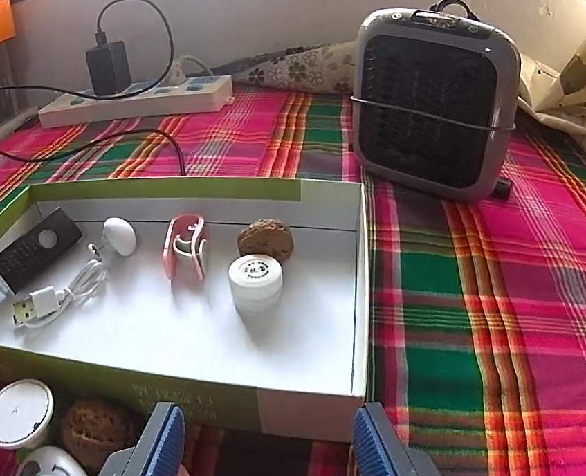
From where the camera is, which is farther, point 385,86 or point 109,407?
point 385,86

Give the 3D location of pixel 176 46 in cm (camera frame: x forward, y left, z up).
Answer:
(55.0, 15.8, 27.9)

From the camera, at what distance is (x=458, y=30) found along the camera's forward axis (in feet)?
0.782

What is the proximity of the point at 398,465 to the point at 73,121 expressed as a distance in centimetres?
54.3

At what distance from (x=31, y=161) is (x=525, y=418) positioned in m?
0.462

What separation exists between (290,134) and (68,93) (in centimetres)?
35.1

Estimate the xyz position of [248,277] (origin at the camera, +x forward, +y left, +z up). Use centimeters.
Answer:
(20.7, 2.2, -1.9)

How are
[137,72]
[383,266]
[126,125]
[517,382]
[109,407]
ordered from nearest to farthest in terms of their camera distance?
1. [109,407]
2. [517,382]
3. [383,266]
4. [126,125]
5. [137,72]

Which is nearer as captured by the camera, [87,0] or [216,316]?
[216,316]

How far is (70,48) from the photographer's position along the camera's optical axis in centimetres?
55.6

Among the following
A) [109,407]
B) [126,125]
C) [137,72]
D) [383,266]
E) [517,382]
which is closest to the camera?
[109,407]

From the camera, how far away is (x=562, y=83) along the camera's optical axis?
0.406 metres

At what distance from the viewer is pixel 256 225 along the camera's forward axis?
22.7 cm

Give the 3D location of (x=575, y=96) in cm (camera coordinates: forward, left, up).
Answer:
(40.5, -33.3, 18.1)

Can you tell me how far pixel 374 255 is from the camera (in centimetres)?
25.3

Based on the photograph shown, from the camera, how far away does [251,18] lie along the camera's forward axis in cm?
52.0

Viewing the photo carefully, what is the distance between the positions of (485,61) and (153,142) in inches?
12.04

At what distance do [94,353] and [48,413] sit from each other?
61 millimetres

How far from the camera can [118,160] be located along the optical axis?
374 mm

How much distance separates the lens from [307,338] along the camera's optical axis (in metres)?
0.200

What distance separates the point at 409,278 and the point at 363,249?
0.051 metres

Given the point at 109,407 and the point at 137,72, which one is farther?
the point at 137,72

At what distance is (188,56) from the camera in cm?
51.7
